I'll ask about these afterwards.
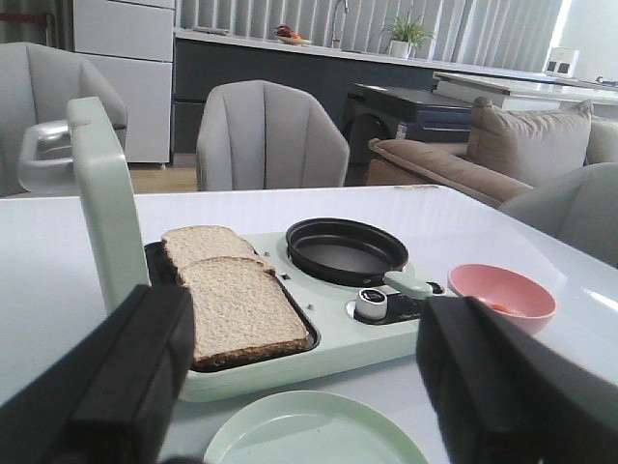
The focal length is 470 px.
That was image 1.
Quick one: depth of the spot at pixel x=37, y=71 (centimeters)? 155.1
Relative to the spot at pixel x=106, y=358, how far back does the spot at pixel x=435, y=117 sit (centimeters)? 226.6
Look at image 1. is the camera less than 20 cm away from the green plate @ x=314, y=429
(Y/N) N
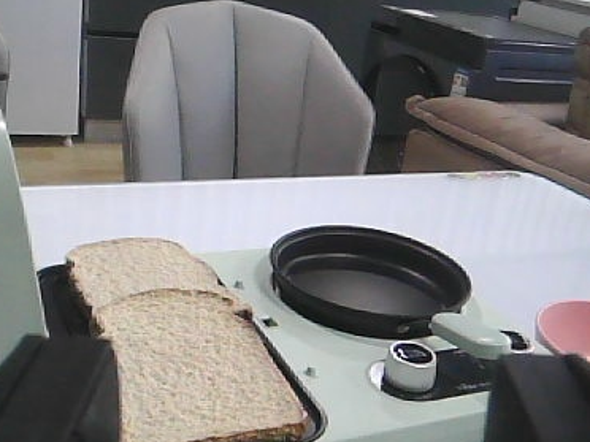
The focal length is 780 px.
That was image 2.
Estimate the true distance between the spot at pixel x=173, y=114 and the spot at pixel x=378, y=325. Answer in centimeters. 94.4
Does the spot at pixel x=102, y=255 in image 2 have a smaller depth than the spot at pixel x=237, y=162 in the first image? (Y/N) Y
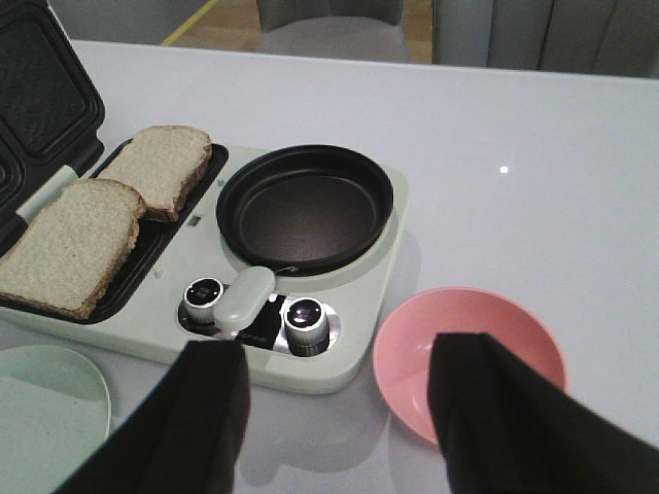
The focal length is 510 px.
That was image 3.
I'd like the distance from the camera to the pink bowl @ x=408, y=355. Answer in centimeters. 40.2
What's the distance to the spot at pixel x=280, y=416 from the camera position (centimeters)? 40.8
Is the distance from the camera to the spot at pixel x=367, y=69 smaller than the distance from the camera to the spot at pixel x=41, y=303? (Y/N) N
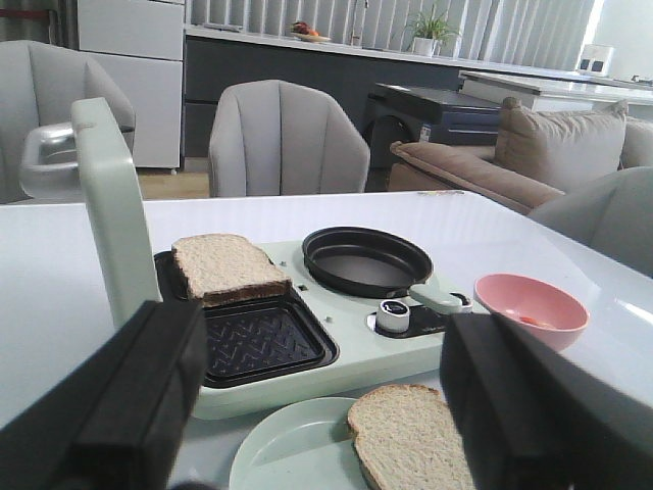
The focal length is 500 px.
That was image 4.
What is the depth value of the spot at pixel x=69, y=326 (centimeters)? 54.3
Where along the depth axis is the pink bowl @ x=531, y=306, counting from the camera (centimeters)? 67.0
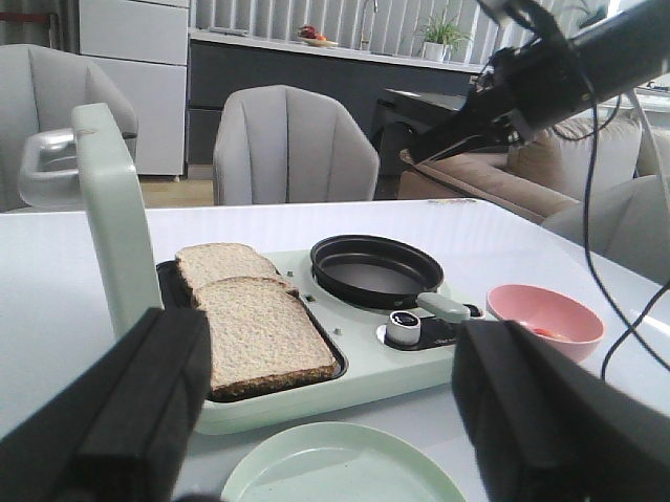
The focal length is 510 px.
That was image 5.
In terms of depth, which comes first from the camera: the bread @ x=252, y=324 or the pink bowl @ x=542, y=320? bread
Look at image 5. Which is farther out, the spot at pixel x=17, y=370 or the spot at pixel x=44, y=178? spot at pixel x=17, y=370
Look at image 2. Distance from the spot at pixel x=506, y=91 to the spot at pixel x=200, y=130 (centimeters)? 122.2
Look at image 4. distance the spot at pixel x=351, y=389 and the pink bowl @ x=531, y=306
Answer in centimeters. 32.0
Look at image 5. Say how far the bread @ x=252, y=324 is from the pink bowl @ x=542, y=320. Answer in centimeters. 39.8
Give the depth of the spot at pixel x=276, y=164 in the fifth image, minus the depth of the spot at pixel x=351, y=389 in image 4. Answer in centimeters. 101.0
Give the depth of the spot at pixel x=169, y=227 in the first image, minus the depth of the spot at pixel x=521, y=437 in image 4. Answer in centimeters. 70.6
